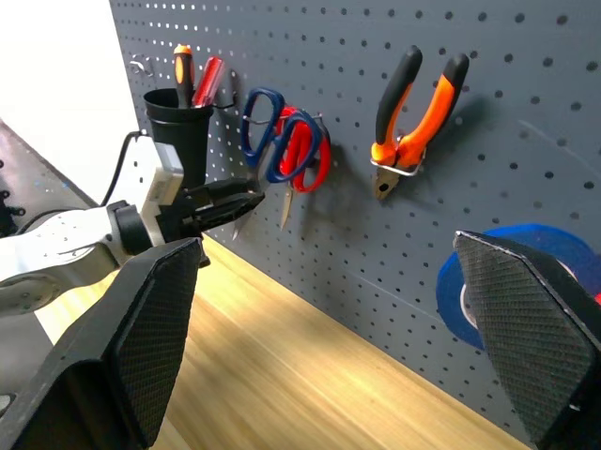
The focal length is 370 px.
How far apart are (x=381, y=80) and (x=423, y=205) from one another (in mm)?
122

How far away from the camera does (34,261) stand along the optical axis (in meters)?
0.303

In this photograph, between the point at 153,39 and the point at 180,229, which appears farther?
the point at 153,39

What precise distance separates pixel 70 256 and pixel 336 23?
0.311 metres

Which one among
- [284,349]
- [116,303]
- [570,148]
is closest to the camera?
[116,303]

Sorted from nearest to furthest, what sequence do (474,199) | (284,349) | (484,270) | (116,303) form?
(116,303) < (484,270) < (474,199) < (284,349)

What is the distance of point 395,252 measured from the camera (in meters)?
0.408

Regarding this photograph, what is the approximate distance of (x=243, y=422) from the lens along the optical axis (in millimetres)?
402

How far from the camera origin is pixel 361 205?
410mm

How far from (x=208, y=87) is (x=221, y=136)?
4.13 inches

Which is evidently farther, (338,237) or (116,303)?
(338,237)

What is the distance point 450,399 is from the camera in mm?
411

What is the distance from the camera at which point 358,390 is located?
42.7 cm

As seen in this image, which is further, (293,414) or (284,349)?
(284,349)

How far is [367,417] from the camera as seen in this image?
39.9 centimetres

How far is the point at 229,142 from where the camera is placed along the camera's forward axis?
537 millimetres

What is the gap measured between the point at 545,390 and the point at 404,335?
0.419 metres

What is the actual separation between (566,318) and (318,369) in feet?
1.382

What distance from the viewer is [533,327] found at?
72 mm

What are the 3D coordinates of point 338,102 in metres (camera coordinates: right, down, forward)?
(0.045, -0.120, 0.369)

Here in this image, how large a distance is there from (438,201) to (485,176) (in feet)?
0.163

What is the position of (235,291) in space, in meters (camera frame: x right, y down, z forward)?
(-0.090, 0.105, 0.567)

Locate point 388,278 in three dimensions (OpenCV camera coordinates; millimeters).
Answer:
(113, 67, 439)
